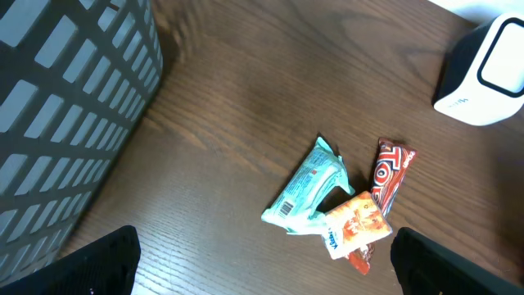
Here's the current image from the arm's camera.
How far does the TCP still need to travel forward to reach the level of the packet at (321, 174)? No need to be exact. 0.20 m
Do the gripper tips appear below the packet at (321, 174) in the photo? yes
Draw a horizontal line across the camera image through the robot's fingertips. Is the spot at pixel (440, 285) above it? no
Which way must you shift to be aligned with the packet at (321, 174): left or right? right
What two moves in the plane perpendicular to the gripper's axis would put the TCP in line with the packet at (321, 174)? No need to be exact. right by 0.07 m and down by 0.09 m
